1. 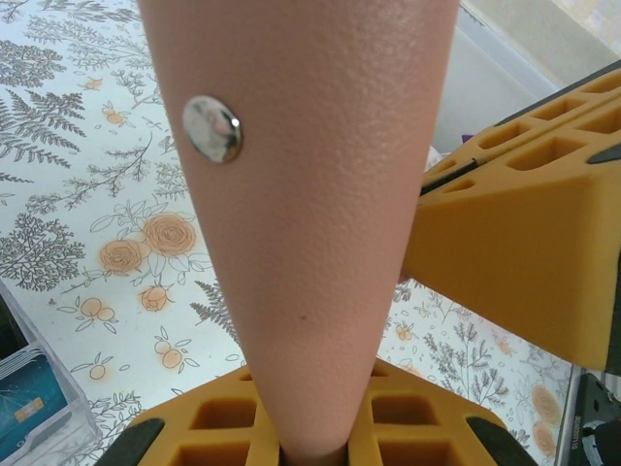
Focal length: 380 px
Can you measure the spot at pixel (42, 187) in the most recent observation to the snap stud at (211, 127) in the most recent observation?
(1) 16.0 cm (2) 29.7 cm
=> 2
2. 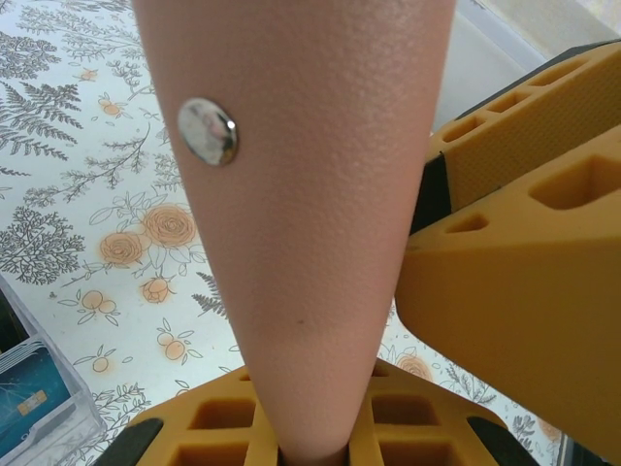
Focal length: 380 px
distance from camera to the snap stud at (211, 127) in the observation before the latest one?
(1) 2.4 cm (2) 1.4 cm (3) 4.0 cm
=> 3
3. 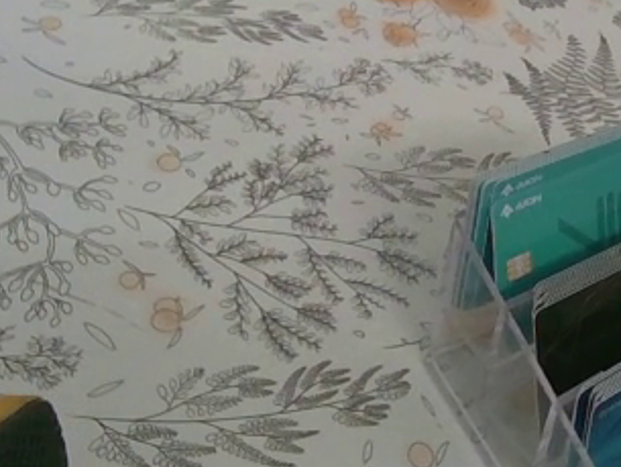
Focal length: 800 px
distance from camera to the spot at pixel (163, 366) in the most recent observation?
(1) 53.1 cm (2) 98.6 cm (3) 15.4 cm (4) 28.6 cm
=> 4
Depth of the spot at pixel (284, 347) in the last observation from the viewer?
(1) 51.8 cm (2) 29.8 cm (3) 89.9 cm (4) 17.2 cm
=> 2
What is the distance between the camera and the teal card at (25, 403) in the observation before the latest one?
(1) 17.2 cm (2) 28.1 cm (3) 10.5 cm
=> 1
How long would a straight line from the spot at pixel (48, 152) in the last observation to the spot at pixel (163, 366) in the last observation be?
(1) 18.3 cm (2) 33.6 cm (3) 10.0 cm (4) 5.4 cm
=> 3
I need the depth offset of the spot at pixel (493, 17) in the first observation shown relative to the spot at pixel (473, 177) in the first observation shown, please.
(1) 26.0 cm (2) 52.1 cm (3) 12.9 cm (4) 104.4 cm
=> 2
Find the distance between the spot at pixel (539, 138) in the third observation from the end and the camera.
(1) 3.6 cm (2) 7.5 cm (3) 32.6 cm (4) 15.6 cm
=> 2
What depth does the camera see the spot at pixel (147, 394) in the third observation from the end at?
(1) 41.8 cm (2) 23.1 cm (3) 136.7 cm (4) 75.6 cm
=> 2
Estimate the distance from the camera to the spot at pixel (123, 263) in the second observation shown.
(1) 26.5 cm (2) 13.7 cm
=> 1
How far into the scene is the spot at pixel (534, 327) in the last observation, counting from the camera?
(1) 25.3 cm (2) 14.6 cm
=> 1
